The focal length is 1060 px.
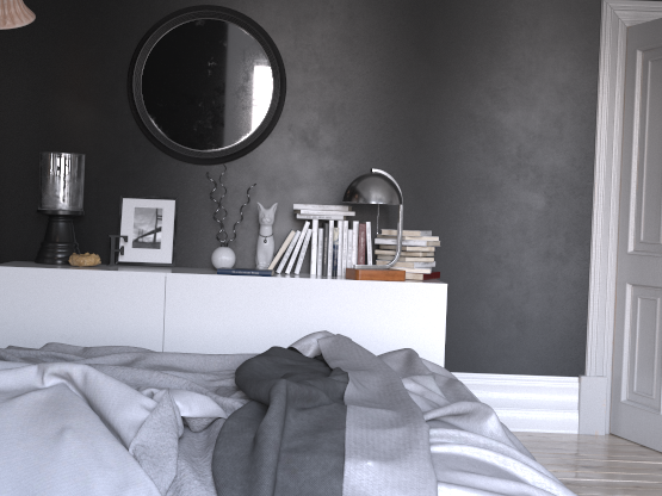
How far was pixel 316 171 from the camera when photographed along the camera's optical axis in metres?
6.16

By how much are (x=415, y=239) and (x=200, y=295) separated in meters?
1.23

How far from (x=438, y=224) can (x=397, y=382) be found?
2.98 meters

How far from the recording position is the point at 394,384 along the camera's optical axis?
329cm

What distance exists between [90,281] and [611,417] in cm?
312

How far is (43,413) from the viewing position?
2.53 m

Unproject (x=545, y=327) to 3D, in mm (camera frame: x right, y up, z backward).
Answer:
(1252, -463, -6278)

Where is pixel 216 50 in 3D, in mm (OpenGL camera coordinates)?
(-663, 1143, -6073)

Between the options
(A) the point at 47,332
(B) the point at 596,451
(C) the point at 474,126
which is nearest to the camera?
(A) the point at 47,332

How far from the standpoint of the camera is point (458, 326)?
20.5 feet

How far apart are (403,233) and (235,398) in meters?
3.02

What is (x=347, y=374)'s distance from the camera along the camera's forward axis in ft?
10.5

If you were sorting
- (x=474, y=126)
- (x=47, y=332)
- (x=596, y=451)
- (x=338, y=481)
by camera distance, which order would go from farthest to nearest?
1. (x=474, y=126)
2. (x=596, y=451)
3. (x=47, y=332)
4. (x=338, y=481)

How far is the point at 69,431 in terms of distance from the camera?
2437mm

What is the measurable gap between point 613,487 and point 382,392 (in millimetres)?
2260

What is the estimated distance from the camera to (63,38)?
238 inches

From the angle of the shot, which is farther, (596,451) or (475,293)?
(475,293)

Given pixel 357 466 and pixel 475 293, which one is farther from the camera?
pixel 475 293

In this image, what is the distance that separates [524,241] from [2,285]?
2960mm

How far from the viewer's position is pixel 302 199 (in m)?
6.16

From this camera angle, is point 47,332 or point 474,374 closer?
point 47,332

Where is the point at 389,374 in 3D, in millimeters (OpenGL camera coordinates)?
(186, -407, -3418)

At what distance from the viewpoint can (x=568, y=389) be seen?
6275mm
